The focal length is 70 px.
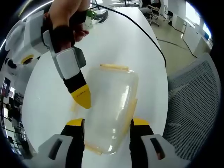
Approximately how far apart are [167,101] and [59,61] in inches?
9.52

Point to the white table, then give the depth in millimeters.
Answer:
(115, 42), 293 millimeters

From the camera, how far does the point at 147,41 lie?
10.21 inches

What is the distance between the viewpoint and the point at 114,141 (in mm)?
153

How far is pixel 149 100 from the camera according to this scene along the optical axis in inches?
6.85

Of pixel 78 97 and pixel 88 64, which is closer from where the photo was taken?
pixel 78 97

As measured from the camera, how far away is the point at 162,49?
1130mm

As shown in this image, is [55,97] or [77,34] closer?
[77,34]

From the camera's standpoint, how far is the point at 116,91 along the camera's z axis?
0.20 m

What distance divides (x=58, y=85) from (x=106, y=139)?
0.29 m

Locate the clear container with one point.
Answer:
[109, 105]

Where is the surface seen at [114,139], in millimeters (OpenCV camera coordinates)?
(10, 141, 155)

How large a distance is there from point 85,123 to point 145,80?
0.21 m

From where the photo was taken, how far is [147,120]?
0.16m

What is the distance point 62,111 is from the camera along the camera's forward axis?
0.22 metres

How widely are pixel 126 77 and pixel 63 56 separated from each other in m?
0.18

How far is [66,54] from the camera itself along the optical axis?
0.204 feet

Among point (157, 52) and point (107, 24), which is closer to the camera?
point (157, 52)

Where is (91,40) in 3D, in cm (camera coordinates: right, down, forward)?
(-10.2, -24.5, 34.7)
